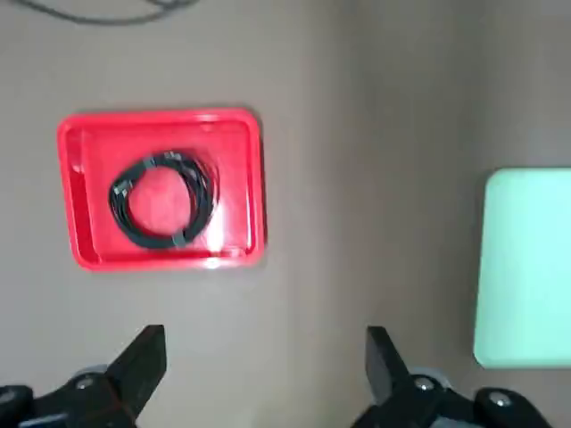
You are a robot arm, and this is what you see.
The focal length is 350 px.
### How far does the red tray seen at (250, 192) lie from the point of view of this shot?
roughly 24 in

